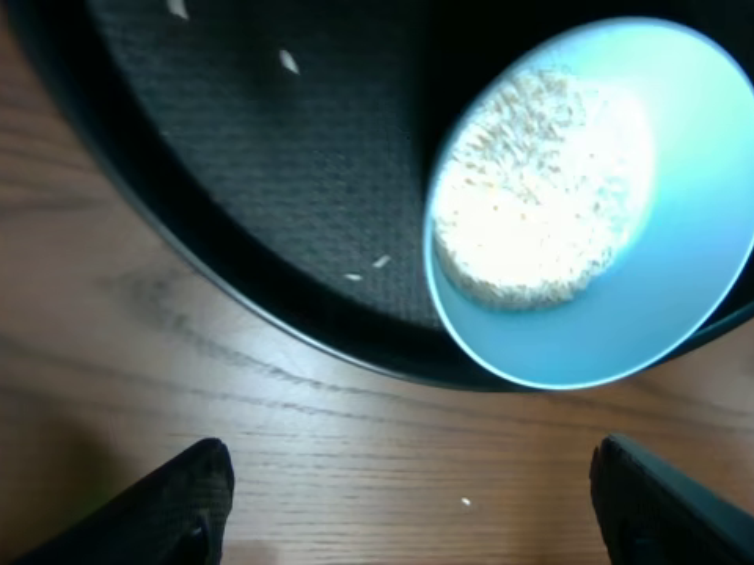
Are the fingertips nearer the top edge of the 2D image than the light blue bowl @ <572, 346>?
No.

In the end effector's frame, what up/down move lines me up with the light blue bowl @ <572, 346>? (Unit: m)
0.040 meters down.

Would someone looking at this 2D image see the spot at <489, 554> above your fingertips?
No.

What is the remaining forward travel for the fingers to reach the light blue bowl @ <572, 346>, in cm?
10.1 centimeters.

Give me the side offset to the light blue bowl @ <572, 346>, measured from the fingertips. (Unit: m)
0.064 meters right.

